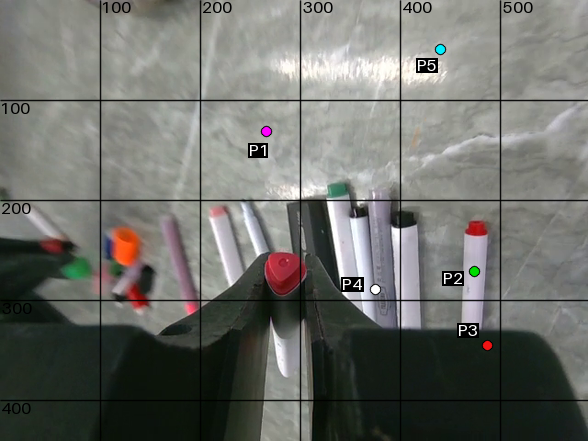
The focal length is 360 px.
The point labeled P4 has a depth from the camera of 199 millimetres.
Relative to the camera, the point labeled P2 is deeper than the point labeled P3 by 136 millimetres.
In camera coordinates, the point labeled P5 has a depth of 162 millimetres.
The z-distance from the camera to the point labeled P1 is 230 millimetres.
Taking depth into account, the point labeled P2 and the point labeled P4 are 52 millimetres apart.
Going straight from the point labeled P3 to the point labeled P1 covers 212 millimetres.
